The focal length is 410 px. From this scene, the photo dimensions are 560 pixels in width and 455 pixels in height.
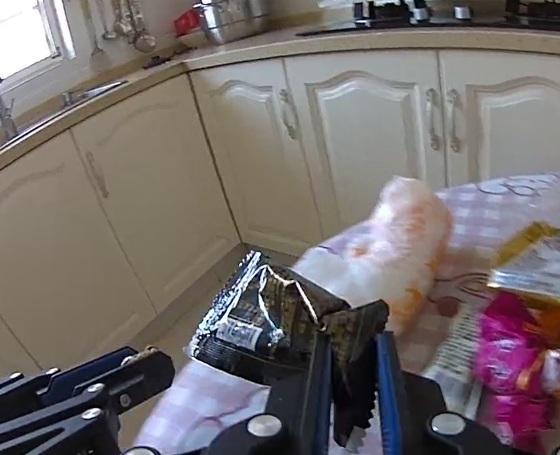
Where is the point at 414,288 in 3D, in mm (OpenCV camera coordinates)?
(73, 33, 212)

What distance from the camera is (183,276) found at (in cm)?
136.9

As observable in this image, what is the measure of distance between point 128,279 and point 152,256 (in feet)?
0.35

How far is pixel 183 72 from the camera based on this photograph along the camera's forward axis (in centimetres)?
119.7

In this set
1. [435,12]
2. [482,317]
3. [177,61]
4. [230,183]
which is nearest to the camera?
[482,317]

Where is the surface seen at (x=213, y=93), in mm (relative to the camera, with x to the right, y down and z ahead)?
(-211, -406, 1196)

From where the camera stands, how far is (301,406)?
0.282 feet

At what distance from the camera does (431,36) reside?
2.292 ft

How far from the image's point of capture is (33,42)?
139.1cm

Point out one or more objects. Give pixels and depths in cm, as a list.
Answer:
- counter (413, 43): 73.1 cm
- black wrapper (280, 324): 14.2 cm

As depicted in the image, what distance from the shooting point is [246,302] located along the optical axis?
6.07 inches

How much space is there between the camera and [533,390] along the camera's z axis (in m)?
0.14

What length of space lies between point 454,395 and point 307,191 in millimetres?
1021

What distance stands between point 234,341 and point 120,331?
46.95 inches

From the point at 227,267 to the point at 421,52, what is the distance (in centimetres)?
104.4

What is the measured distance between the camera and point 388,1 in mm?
986

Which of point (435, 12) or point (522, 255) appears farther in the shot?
point (435, 12)

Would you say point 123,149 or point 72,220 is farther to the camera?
point 123,149
